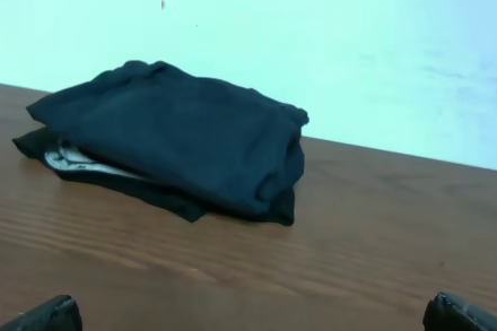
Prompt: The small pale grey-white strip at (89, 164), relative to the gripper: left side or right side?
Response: left

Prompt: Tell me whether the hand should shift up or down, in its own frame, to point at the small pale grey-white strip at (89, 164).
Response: down

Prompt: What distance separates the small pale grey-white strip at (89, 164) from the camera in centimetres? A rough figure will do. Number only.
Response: 39

